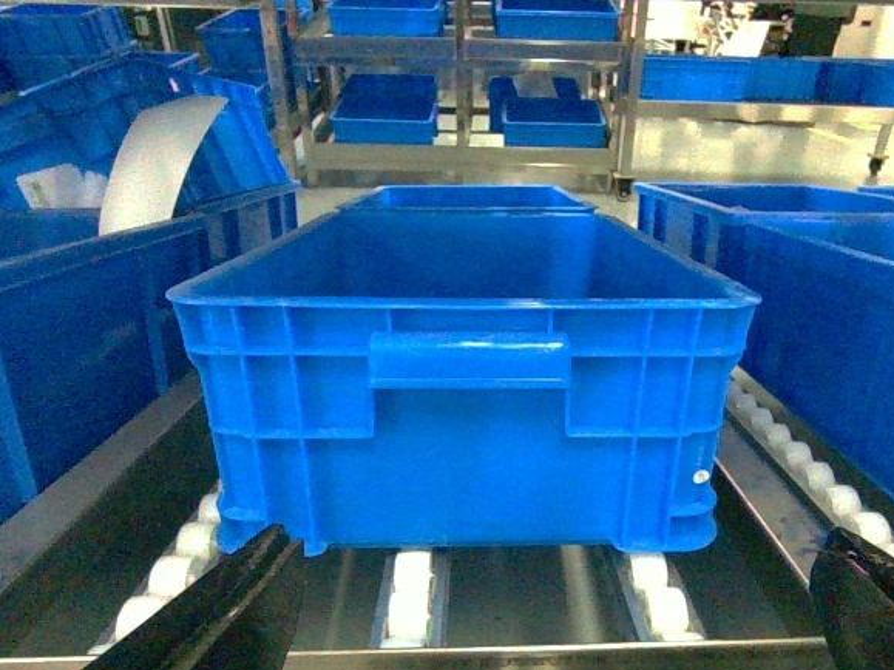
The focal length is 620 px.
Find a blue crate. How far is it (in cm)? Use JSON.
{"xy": [440, 377], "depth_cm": 32.0}
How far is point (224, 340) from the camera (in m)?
0.325
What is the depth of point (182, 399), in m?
0.569
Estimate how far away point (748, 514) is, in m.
0.403
